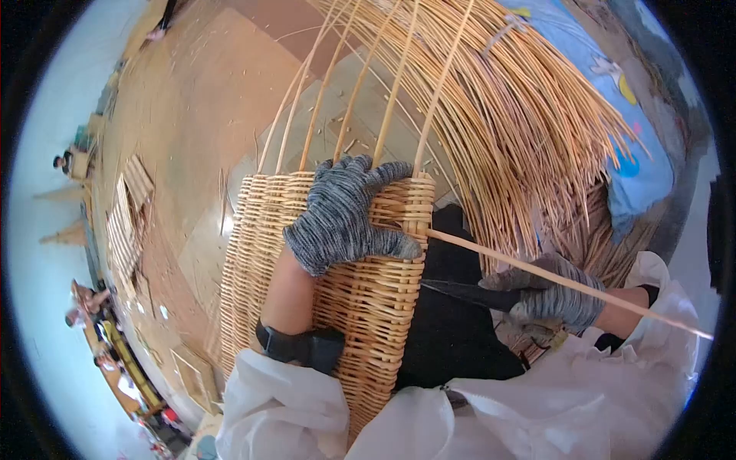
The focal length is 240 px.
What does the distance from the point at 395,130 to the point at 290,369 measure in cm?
67.0

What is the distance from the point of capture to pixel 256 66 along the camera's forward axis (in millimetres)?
691

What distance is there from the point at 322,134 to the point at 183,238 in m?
0.883

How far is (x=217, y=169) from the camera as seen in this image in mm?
808

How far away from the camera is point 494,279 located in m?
0.198

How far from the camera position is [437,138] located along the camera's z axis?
62.5cm

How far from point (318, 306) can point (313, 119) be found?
257mm

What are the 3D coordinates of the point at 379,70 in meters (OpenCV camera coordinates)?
(0.044, -0.536, 0.622)

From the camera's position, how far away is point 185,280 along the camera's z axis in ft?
3.134

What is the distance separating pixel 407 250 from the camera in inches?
8.31

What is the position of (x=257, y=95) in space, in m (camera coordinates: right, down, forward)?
(-0.420, -0.544, 0.718)

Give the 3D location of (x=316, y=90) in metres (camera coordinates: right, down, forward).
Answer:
(-0.165, -0.490, 0.669)

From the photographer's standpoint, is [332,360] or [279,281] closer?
[279,281]

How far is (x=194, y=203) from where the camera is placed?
88.3 centimetres

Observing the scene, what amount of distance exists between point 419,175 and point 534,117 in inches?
22.18

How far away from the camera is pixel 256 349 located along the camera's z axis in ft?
0.753

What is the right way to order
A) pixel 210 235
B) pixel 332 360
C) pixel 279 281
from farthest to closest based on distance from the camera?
pixel 210 235 > pixel 332 360 > pixel 279 281

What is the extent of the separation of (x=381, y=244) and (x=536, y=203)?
613 millimetres

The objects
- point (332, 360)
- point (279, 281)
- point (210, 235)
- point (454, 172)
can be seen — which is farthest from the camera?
point (210, 235)

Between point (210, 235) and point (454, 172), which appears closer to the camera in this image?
point (454, 172)

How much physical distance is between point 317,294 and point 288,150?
60.7cm

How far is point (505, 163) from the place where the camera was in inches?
21.48
